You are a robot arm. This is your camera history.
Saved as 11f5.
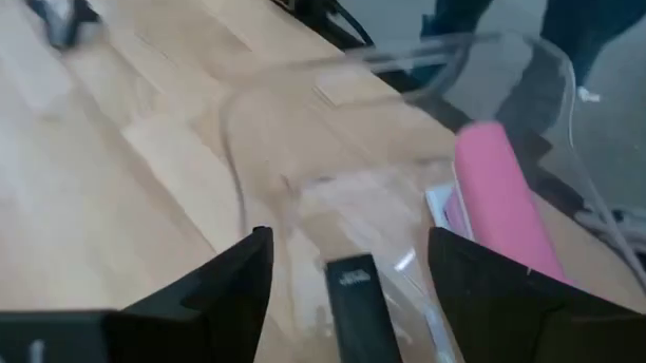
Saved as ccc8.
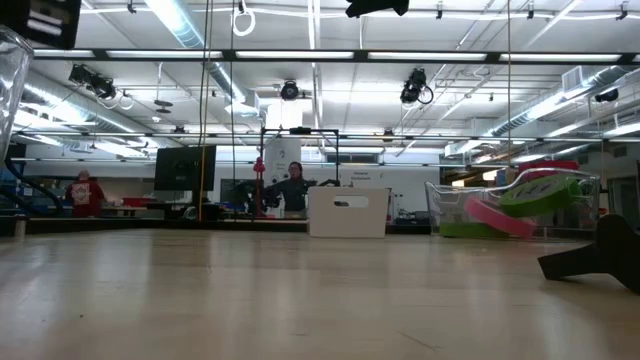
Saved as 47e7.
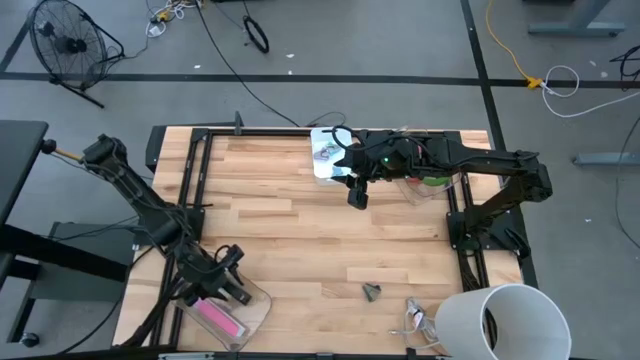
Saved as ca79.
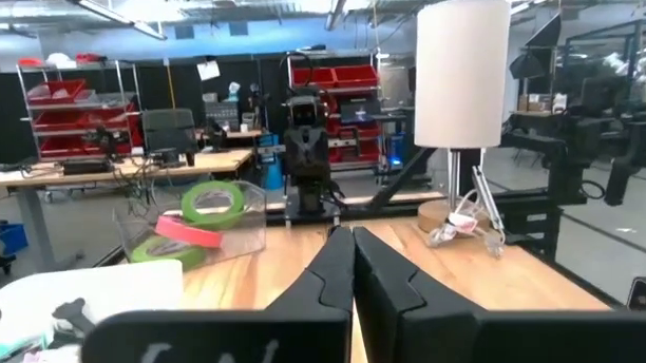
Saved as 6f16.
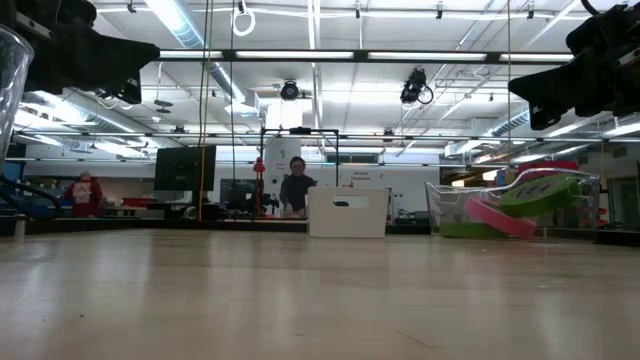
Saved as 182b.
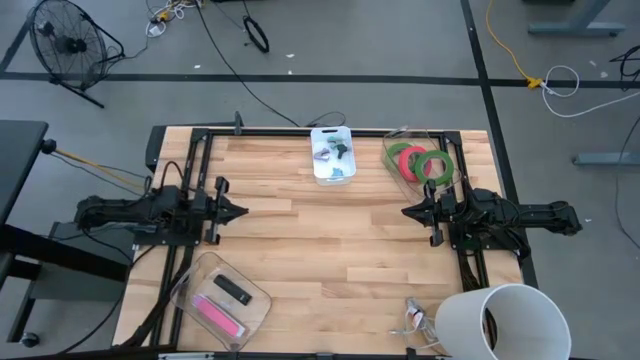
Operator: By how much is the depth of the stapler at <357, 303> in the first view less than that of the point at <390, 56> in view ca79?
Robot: 462.5 cm
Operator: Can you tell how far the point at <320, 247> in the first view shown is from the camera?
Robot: approx. 24.3 cm
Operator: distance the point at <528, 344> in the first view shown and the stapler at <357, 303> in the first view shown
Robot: approx. 13.0 cm
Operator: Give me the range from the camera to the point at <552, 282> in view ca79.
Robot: approx. 48.1 cm
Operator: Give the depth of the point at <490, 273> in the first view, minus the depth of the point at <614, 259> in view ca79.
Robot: -224.4 cm
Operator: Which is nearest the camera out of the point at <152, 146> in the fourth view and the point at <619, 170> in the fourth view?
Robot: the point at <619, 170> in the fourth view
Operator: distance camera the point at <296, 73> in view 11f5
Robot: approx. 31.7 cm
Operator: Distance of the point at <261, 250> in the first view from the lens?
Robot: approx. 8.7 cm
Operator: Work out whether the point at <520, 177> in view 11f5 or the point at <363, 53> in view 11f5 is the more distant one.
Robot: the point at <363, 53> in view 11f5
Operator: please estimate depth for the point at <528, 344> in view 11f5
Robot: approx. 6.3 cm
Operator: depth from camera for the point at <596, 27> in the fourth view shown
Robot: approx. 465.3 cm
